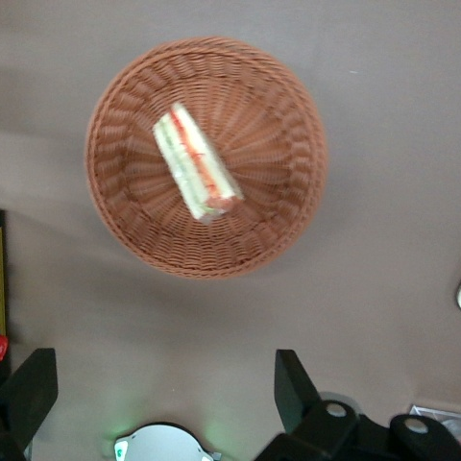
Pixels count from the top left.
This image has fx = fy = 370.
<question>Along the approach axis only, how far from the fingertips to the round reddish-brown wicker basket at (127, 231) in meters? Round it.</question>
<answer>0.34 metres.</answer>
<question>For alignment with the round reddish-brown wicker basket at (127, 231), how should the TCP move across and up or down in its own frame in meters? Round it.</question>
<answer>The offset is 0.08 metres to the left and 0.00 metres up.</answer>
